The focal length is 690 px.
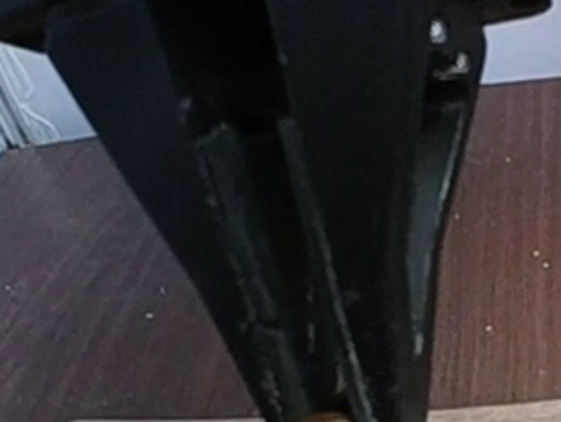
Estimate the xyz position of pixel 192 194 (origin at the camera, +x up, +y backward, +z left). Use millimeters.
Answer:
(2, -95, 12)

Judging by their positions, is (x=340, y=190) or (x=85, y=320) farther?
(x=85, y=320)

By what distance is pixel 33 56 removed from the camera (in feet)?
2.425

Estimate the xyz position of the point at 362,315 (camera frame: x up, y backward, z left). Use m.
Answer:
(-0.014, -0.092, -0.011)

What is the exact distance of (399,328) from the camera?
94 mm

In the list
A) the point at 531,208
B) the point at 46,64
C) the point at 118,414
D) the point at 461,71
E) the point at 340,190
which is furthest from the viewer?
the point at 46,64

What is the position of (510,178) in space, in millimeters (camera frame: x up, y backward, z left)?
(22, -446, -154)

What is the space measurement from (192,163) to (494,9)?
2.69 inches

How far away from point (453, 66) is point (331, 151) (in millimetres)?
41

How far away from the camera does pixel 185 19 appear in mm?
96

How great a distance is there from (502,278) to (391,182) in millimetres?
316

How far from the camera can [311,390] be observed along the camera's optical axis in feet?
0.334

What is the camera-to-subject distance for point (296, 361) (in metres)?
0.101

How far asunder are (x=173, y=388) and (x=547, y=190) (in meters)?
0.264

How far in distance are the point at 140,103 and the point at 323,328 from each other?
4.1 centimetres

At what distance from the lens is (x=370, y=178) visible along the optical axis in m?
0.086

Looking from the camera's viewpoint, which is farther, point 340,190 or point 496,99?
point 496,99

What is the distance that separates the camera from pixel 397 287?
0.302ft

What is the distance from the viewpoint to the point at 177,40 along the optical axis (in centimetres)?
9.4

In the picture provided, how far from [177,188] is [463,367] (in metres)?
0.278

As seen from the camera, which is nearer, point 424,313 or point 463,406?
point 424,313

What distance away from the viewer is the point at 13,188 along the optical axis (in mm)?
659

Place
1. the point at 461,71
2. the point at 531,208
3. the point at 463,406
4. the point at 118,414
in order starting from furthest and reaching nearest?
1. the point at 531,208
2. the point at 118,414
3. the point at 463,406
4. the point at 461,71
